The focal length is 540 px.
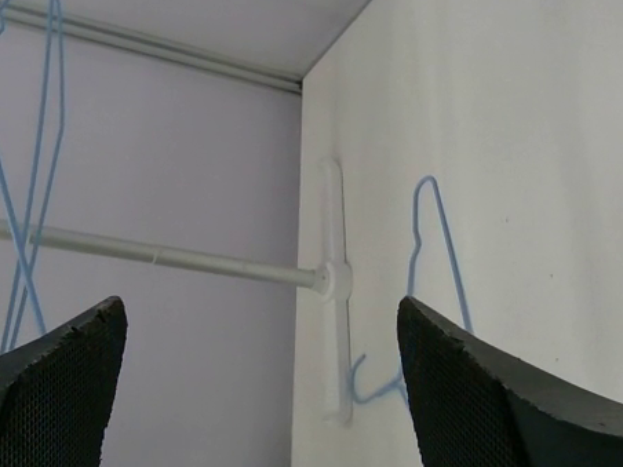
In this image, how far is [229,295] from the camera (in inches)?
34.74

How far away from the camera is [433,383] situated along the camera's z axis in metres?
0.119

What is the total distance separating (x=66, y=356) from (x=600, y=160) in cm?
41.2

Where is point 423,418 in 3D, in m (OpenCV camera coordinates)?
(0.026, 0.042, 0.126)

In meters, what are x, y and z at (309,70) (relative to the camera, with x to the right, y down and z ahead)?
(-0.005, -0.291, 0.970)

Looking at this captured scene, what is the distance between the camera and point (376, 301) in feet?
2.137

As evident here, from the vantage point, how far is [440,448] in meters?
0.115

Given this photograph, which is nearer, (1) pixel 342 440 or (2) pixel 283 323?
(1) pixel 342 440

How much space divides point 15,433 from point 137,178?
0.830 meters

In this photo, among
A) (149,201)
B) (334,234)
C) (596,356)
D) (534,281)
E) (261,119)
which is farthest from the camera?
(261,119)

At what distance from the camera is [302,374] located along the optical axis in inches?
31.49

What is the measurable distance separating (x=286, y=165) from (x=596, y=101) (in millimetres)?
622

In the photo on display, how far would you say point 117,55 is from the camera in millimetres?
901

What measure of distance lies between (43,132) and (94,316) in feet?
2.660

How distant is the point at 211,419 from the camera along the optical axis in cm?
82.4

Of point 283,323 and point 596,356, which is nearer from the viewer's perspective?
point 596,356

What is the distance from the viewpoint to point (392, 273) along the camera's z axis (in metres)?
0.633

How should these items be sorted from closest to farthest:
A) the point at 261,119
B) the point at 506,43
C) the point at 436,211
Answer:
the point at 506,43, the point at 436,211, the point at 261,119

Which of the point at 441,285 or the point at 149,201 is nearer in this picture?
the point at 441,285

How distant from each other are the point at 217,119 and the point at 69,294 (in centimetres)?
39.1

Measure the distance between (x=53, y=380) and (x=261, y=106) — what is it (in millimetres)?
938

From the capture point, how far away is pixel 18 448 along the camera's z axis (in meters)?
0.081

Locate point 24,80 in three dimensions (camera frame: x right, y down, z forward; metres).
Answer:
(-0.458, -0.244, 0.826)
